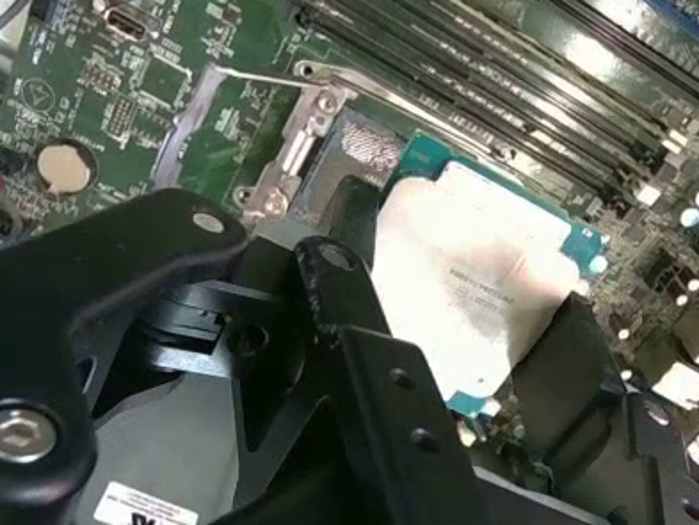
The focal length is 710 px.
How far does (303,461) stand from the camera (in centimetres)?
9.0

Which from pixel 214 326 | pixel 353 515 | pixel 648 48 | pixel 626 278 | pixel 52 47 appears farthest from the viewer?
pixel 626 278

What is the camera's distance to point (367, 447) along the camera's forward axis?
0.245ft

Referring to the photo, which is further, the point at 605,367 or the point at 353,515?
the point at 605,367

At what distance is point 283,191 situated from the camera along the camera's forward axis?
0.939 feet

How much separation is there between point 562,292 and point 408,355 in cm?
6.1

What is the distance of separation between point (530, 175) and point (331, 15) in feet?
0.321

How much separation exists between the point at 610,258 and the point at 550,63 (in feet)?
0.288

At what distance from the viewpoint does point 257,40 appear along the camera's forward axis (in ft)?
0.880

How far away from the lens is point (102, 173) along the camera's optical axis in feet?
0.967

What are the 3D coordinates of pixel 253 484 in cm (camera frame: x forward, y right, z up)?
(9.8, -1.3, -3.1)

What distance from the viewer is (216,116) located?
0.923 feet

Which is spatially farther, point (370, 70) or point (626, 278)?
point (626, 278)

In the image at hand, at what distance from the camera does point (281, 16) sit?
26.4cm

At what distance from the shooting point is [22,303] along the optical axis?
7.8 centimetres

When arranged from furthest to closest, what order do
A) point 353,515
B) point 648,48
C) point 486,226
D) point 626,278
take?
point 626,278 > point 648,48 > point 486,226 > point 353,515

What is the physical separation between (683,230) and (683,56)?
7.1cm

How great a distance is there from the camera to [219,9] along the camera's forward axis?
0.265m

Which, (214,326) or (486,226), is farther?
(486,226)

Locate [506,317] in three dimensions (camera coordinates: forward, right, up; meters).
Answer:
(0.143, 0.032, -0.011)

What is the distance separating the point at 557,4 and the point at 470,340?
0.519 ft

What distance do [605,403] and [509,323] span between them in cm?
3.0

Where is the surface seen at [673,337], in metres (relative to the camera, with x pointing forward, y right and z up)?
(0.297, 0.142, -0.033)
